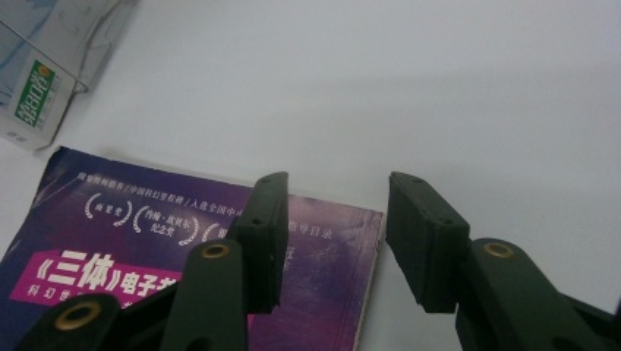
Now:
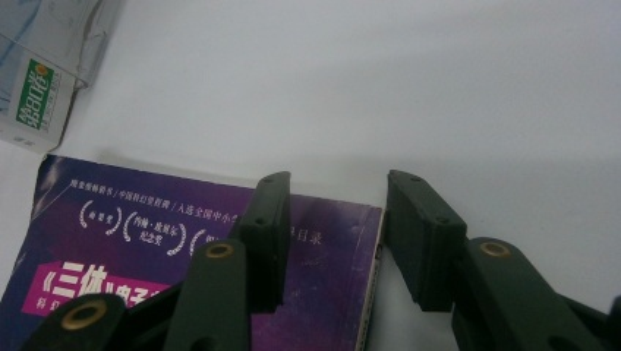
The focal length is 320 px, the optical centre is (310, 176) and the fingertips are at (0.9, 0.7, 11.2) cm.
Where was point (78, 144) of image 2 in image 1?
[73, 144]
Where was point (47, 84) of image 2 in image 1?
[48, 85]
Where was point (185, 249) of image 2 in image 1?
[197, 240]
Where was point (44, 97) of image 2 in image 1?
[43, 97]
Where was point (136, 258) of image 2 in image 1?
[147, 247]
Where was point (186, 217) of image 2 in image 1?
[200, 212]
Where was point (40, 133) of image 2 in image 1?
[34, 130]
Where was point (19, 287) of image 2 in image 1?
[9, 273]
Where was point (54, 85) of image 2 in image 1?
[54, 87]
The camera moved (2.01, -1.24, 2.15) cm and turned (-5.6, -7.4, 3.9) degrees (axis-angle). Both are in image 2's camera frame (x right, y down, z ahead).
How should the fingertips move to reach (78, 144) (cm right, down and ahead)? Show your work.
In image 1: (73, 144)
Lens distortion: small
With the camera's turn undone = (73, 144) rotated by (5.6, 7.4, -3.9) degrees = (127, 130)
Parallax in x = 127 - 78 = 49 px
Pixels from centre = 127 - 310 = -183 px
Depth = (focal length * move right - pixels from centre * move ahead) / parallax = (320 * 2.01 - (-183) * 2.15) / 49 = (643.2 - (-393.45)) / 49 = 1036.65 / 49 = 21.2 cm
Right of the camera ~ -15.5 cm
Down from the camera ~ -2.2 cm
Offset = (right, down, depth) - fingertips = (-15.5, -2.2, 21.2) - (0.9, 0.7, 11.2) = (-16.4, -2.9, 10.0) cm
Between the fingers? no
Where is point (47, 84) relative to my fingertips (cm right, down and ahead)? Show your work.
In image 1: (48, 85)
Lens distortion: small
With the camera's turn undone = (48, 85) rotated by (5.6, 7.4, -3.9) degrees = (99, 76)
Parallax in x = 99 - 47 = 52 px
Pixels from centre = 99 - 310 = -211 px
Depth = (focal length * move right - pixels from centre * move ahead) / parallax = (320 * 2.01 - (-211) * 2.15) / 52 = (643.2 - (-453.65)) / 52 = 1096.85 / 52 = 21.1 cm
Right of the camera ~ -17.5 cm
Down from the camera ~ -6.2 cm
Offset = (right, down, depth) - fingertips = (-17.5, -6.2, 21.1) - (0.9, 0.7, 11.2) = (-18.4, -6.9, 9.9) cm
Between the fingers? no
